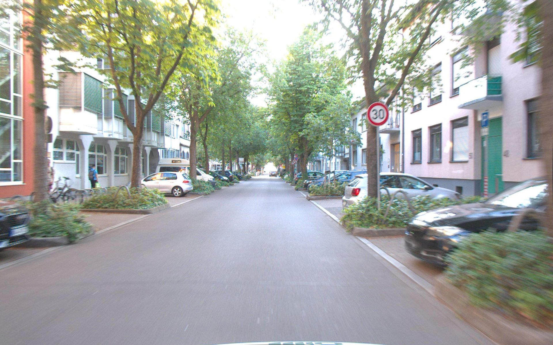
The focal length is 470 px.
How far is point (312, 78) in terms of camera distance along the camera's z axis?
116 ft

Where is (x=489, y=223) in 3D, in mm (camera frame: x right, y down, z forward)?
(2939, 718, 6544)

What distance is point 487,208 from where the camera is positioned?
693 cm

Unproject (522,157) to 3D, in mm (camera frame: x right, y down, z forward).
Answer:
(8406, -416, 16185)

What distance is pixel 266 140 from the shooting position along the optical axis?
7916 centimetres

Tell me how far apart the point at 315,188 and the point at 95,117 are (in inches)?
509

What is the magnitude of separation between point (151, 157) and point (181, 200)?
22379 mm

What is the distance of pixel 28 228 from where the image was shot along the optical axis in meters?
8.69

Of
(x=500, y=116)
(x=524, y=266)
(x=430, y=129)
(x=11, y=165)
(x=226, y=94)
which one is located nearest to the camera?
(x=524, y=266)

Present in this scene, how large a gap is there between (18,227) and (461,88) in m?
19.8

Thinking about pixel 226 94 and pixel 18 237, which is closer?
pixel 18 237

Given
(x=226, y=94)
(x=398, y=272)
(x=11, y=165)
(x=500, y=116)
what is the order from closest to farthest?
(x=398, y=272) < (x=500, y=116) < (x=11, y=165) < (x=226, y=94)

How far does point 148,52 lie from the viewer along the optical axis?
43.3 feet

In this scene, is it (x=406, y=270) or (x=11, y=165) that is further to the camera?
(x=11, y=165)

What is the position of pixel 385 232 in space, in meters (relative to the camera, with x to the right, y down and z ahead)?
(2.50, 1.44, 11.17)

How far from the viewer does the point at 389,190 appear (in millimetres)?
14225

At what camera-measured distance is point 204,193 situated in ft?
102

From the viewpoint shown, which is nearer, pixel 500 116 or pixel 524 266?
pixel 524 266

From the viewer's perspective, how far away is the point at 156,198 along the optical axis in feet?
61.5

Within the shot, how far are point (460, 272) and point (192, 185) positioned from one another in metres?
25.0

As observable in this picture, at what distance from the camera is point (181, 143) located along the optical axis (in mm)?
56567

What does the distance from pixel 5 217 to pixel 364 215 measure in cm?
821

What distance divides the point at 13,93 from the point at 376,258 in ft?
61.8
